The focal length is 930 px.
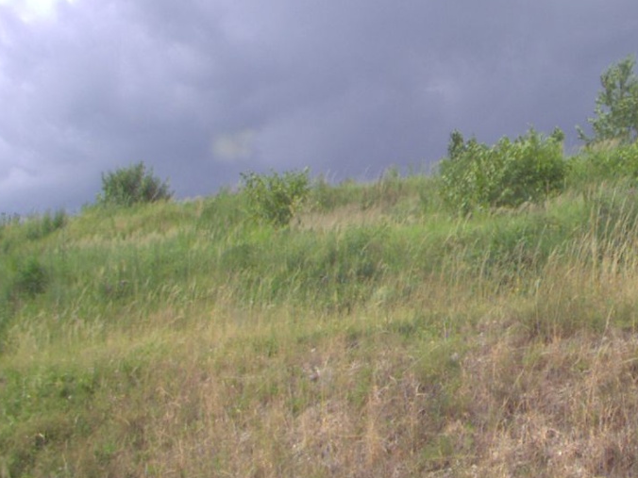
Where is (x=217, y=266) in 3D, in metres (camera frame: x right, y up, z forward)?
(-2.10, -0.58, 20.35)

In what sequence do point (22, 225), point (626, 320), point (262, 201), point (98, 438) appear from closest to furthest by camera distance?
point (626, 320) → point (98, 438) → point (262, 201) → point (22, 225)

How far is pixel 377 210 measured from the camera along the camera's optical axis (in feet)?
77.0

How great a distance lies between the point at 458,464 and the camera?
6.56m

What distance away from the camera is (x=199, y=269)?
66.9 feet

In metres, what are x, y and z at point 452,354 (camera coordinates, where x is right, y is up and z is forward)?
(1.13, -0.94, 7.75)

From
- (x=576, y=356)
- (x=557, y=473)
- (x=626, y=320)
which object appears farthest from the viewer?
(x=626, y=320)

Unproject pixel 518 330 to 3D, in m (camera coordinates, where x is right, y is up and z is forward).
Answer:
(1.81, -0.79, 8.22)

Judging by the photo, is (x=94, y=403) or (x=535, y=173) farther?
(x=535, y=173)

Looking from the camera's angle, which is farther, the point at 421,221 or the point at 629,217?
the point at 421,221

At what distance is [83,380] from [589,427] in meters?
5.92

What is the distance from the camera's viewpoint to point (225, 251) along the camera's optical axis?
20.9 meters

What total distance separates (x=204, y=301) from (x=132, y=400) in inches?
358

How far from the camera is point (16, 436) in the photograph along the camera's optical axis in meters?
9.88

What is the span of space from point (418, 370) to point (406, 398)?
27 centimetres

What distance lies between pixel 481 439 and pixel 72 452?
4129 mm

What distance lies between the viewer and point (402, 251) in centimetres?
1757

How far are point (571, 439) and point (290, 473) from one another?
2.26 m

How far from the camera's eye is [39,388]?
10.6 metres

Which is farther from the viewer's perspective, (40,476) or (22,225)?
(22,225)

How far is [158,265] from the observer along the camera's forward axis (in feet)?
71.8

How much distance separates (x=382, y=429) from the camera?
731 centimetres

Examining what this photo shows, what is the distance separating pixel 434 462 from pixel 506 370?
36.4 inches
